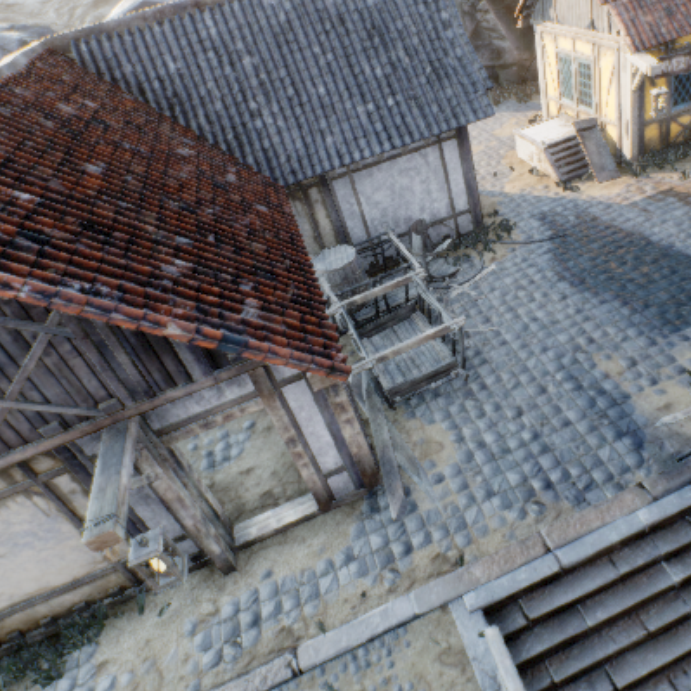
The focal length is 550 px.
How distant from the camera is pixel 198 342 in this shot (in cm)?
505

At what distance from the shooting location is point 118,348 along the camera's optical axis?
5659 millimetres

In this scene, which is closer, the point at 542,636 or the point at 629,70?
the point at 542,636

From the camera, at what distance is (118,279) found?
5153 mm

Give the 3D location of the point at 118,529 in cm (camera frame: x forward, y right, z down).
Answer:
(522, -187, 149)

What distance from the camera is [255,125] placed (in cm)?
990

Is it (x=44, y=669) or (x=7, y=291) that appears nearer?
(x=7, y=291)

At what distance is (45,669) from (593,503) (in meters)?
6.98

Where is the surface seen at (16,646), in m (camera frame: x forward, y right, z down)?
(8.20, -4.08, 3.70)

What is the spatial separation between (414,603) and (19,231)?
223 inches

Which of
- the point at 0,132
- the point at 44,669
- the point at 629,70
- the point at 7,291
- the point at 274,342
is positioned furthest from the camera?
the point at 629,70

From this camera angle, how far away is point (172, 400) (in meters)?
6.15

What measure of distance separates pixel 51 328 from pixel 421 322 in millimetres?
6418

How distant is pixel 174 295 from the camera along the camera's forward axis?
536 centimetres

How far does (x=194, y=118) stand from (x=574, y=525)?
8907 millimetres

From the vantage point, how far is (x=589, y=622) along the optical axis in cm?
647

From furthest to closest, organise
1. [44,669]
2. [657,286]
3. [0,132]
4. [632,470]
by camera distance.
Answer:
[657,286] → [44,669] → [632,470] → [0,132]

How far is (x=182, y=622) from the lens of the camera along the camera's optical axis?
7.77 metres

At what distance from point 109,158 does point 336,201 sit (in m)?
4.92

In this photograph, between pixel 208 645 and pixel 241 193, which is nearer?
pixel 208 645

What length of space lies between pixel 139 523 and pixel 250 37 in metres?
8.23

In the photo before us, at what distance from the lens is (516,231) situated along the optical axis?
11.9 m

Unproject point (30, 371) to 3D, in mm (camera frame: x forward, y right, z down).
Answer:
(5615, -2882, 179)
